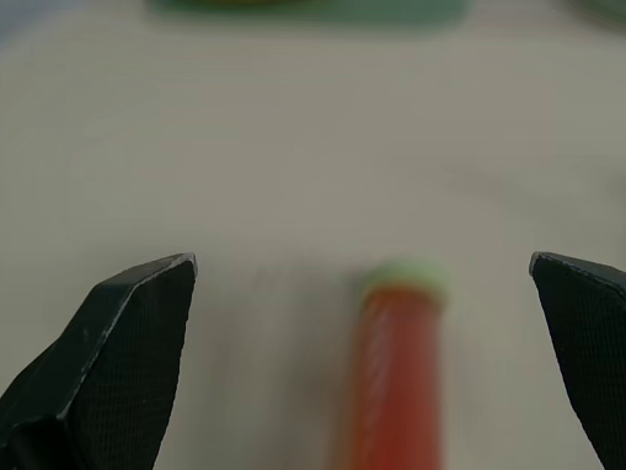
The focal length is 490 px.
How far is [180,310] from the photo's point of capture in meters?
0.092

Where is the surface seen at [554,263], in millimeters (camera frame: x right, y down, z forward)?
(46, 6, 92)

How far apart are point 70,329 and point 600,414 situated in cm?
8.2

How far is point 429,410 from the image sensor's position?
0.485ft

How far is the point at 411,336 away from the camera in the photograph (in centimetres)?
16.4

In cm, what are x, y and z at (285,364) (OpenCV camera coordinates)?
(-1.0, 4.7, 17.7)

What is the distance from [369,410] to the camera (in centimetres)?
15.3

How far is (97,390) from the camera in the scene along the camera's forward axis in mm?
62

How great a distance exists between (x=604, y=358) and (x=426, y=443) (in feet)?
0.257

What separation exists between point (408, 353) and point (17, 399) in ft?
0.404

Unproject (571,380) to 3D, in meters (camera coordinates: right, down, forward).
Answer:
(0.046, 0.026, 0.085)

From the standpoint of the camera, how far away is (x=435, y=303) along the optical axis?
187mm

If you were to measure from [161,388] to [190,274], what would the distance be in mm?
25

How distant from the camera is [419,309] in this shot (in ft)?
0.559

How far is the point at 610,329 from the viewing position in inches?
2.91

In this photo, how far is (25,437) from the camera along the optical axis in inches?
2.22

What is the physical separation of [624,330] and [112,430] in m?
0.074
